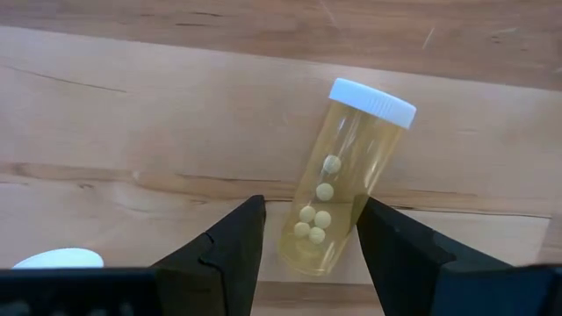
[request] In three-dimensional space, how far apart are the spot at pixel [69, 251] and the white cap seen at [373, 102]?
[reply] About 12.5cm.
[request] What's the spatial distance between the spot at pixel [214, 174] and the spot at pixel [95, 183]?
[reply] About 4.3cm.
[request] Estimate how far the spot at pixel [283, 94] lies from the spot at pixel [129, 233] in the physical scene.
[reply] About 7.9cm.
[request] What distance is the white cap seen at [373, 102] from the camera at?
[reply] About 9.6cm.
